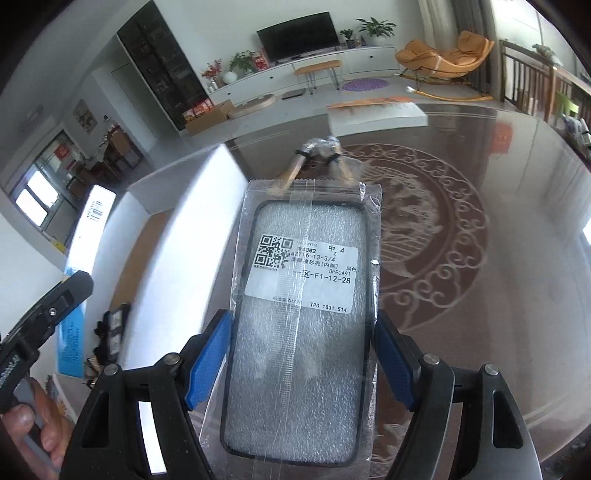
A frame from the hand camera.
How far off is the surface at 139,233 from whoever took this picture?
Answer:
46.5cm
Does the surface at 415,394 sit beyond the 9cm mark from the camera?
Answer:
No
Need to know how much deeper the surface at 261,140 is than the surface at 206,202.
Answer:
21.8cm
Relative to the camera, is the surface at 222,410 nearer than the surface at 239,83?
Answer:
Yes
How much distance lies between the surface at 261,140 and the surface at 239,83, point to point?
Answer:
263.4cm
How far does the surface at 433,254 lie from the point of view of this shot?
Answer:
22.7cm
